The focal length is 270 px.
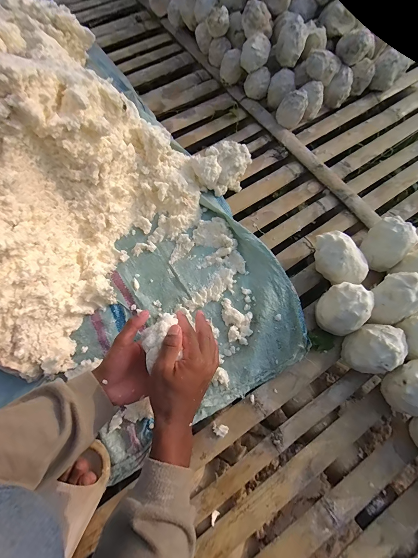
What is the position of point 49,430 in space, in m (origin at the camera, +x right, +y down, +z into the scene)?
(-0.192, 0.183, 0.321)

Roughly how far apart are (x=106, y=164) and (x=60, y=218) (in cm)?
13.4

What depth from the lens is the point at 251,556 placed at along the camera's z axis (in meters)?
0.43

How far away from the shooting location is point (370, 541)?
0.42 m

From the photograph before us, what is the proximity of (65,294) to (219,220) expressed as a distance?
347 millimetres

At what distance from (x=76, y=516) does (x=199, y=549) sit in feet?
0.65

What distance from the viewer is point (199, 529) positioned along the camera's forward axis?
43.1 centimetres

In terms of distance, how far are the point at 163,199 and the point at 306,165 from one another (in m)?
0.37

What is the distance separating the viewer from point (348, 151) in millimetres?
691

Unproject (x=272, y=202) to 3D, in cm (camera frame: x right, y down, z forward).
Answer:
(15.3, -18.5, 64.2)

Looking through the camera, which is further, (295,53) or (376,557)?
(295,53)

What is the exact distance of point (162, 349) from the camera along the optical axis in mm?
346

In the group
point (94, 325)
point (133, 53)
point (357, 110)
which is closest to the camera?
point (94, 325)

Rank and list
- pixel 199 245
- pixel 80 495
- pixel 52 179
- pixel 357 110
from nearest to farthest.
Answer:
pixel 80 495 < pixel 52 179 < pixel 199 245 < pixel 357 110

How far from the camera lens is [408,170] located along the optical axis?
666mm

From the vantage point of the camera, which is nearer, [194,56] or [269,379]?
[269,379]

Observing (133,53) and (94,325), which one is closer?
(94,325)

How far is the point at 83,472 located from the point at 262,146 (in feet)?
2.59

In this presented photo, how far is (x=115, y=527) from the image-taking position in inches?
11.07

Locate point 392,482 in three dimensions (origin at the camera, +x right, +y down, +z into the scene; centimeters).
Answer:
(30.6, 34.0, 44.5)

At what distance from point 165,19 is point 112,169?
679 mm

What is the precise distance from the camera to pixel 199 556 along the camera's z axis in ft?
1.37

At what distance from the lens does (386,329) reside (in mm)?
451
